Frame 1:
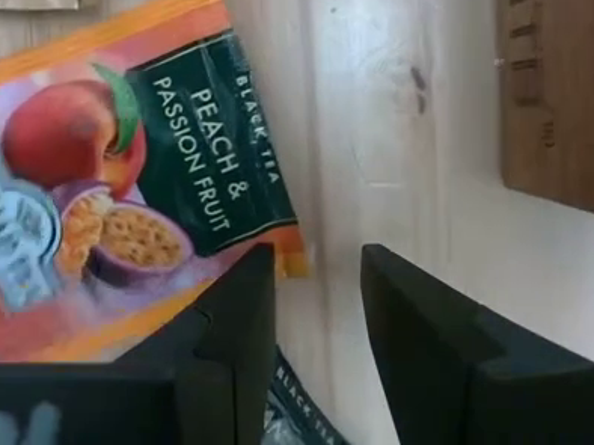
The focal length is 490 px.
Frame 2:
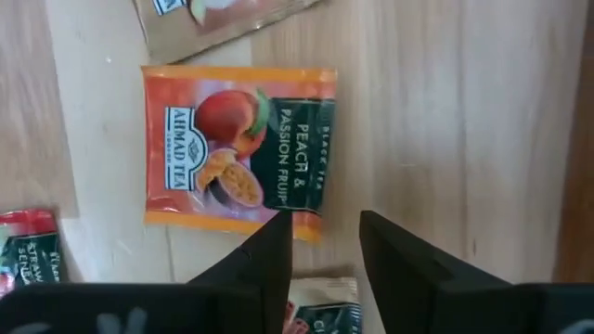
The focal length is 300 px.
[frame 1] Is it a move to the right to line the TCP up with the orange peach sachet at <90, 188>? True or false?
False
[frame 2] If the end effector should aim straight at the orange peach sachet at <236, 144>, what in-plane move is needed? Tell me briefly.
Shift it 34 mm left and 24 mm up.
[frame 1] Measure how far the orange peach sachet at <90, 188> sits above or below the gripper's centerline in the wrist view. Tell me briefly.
Roughly 17 mm up.
